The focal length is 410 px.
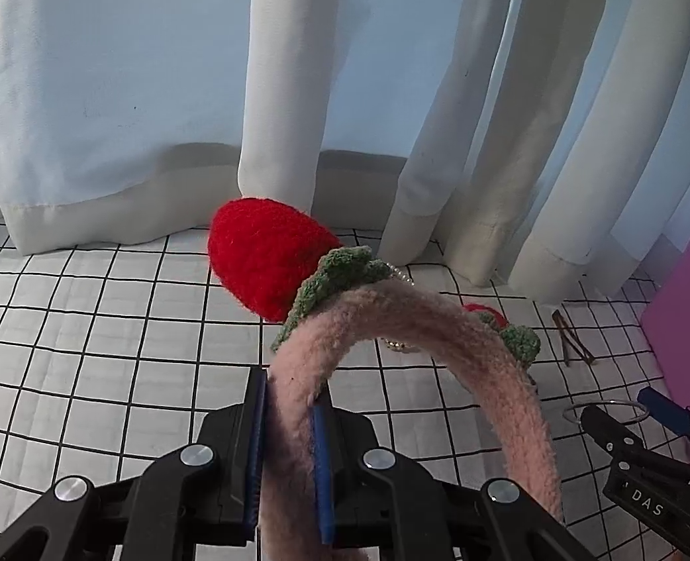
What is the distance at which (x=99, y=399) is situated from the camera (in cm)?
24.4

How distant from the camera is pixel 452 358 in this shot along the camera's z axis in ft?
0.507

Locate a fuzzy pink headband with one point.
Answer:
(460, 357)

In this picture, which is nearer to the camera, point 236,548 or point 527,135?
point 236,548

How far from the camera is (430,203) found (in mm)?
343

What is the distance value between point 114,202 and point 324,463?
0.322 m

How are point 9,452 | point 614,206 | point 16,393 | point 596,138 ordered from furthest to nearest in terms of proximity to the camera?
1. point 614,206
2. point 596,138
3. point 16,393
4. point 9,452

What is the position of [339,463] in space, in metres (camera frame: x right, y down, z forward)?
(0.000, 0.038, 0.078)

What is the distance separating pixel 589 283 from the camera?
1.472 ft

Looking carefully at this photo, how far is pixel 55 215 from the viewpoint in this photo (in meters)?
0.287

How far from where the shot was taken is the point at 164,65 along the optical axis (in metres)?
0.253

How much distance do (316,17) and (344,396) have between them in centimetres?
25.4

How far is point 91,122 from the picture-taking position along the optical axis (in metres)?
0.246

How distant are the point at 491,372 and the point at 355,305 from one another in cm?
6.8

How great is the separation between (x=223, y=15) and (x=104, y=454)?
1.061 ft

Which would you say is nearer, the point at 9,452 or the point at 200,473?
the point at 200,473

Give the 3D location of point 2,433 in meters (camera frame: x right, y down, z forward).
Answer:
(-0.241, 0.114, 0.199)

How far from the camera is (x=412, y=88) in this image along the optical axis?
0.324m
